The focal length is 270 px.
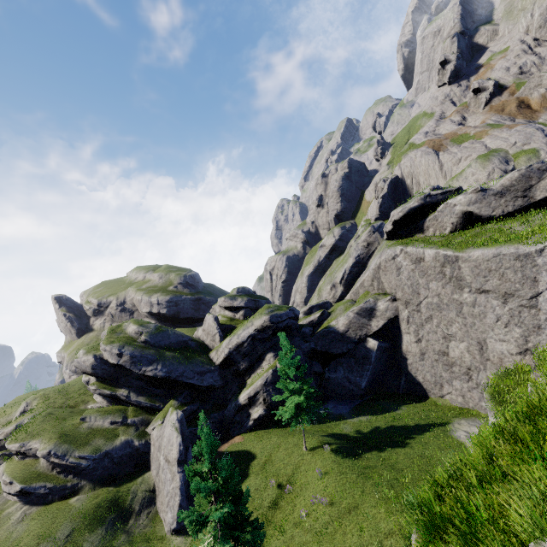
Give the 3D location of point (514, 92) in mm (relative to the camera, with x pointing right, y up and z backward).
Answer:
(49465, 37033, -56031)

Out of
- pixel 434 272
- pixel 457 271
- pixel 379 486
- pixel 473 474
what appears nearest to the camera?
pixel 473 474

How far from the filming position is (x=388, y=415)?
29.1m

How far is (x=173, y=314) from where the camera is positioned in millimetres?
55750

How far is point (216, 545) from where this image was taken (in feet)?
40.2

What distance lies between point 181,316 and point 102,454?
30729mm

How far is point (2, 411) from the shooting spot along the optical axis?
4119 cm

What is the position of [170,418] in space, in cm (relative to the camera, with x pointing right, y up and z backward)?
(-1012, -1424, -2688)

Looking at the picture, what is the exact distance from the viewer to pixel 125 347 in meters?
32.3

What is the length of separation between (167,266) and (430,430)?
6279 centimetres

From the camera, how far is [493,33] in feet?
252

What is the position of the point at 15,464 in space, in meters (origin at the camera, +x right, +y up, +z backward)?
(-25.76, -19.10, -27.34)

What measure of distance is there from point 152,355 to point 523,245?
37440 mm

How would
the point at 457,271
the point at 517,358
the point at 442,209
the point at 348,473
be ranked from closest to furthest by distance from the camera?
the point at 348,473 < the point at 517,358 < the point at 457,271 < the point at 442,209

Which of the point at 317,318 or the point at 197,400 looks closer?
the point at 197,400

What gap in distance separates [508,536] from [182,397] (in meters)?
32.0

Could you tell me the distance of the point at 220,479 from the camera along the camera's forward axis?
1326 centimetres

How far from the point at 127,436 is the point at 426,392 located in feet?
110

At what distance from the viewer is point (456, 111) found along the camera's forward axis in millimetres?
63469

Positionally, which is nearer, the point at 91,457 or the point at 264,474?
the point at 264,474

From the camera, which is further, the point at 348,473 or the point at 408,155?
the point at 408,155

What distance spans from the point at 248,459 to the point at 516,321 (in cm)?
2653

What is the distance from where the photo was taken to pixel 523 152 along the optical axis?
40188mm
